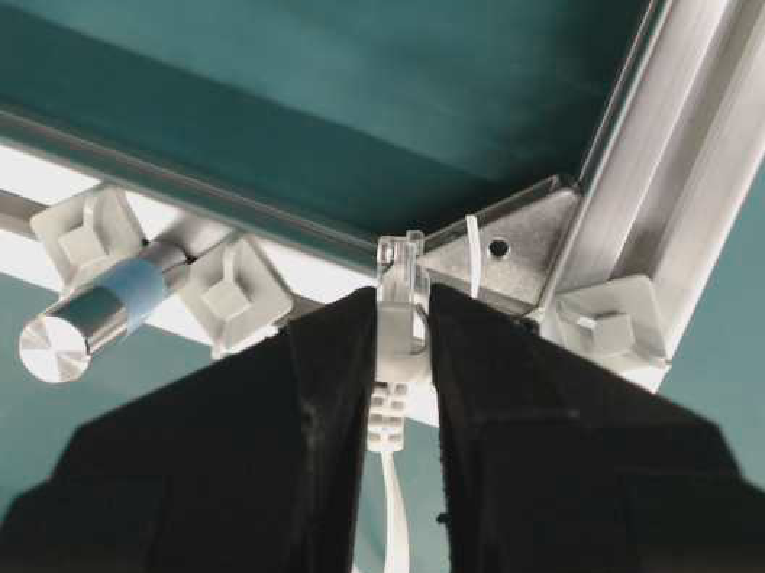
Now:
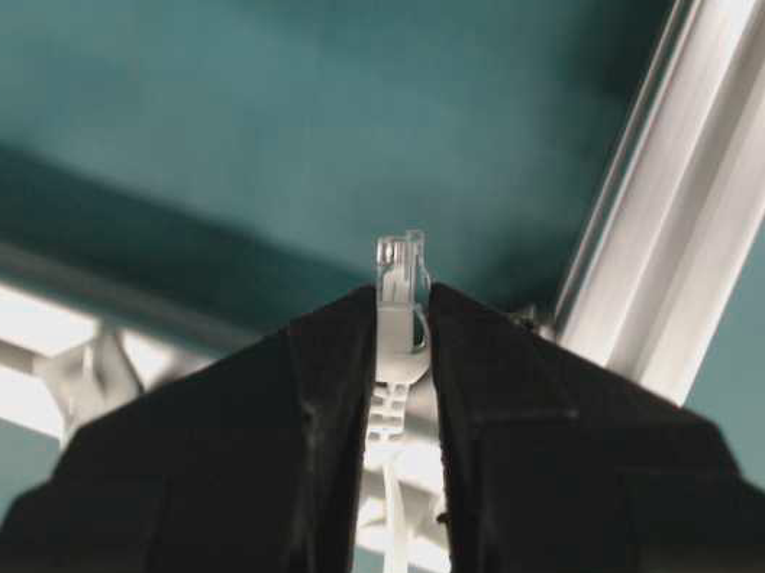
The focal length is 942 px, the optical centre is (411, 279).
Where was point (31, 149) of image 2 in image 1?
[29, 5]
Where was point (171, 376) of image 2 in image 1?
[178, 230]
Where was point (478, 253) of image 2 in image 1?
[496, 113]
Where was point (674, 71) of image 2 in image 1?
out of view
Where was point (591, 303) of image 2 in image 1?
[614, 150]
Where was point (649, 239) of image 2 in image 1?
[677, 83]
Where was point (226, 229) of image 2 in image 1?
[233, 89]
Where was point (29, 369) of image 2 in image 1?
[30, 226]
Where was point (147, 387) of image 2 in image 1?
[150, 243]
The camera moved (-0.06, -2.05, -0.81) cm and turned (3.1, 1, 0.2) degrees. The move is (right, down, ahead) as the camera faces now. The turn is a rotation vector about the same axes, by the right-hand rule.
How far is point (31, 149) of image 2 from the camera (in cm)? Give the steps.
Same point in image 1: (29, 5)
Lens distortion: small
With the camera's turn undone = (29, 5) rotated by (-3.1, -1, -0.2) degrees = (14, 59)
Disparity in y = 59 - 149 = -90 px
Pixels from centre = 59 - 279 = -220 px
Depth = (focal length * move down - pixels from centre * move ahead) / disparity = (942 * (-2.05) - (-220) * (-0.81)) / (-90) = (-1931.1 - 178.2) / (-90) = -2109.3 / (-90) = 23.4 cm
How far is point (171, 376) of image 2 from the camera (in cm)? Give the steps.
Same point in image 1: (178, 230)
Lens distortion: small
With the camera's turn undone = (178, 230) rotated by (-3.1, -1, -0.2) degrees = (161, 282)
Disparity in y = 282 - 376 = -94 px
Pixels from centre = 282 - 279 = 3 px
Depth = (focal length * move down - pixels from centre * move ahead) / disparity = (942 * (-2.05) - 3 * (-0.81)) / (-94) = (-1931.1 - (-2.43)) / (-94) = -1928.67 / (-94) = 20.5 cm
